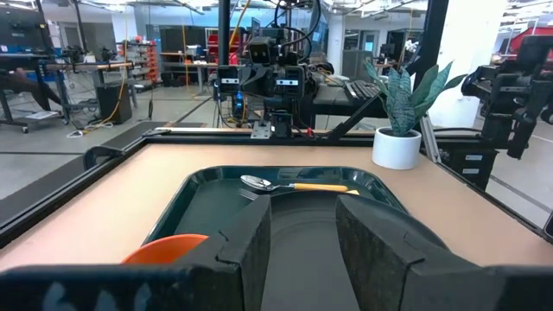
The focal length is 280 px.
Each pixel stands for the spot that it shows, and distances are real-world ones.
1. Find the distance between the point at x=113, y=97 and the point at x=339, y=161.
~14.3 feet
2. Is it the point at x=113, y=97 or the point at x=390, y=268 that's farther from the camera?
The point at x=113, y=97
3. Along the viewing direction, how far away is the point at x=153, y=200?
~1.8 feet
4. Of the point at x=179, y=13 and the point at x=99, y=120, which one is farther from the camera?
The point at x=179, y=13
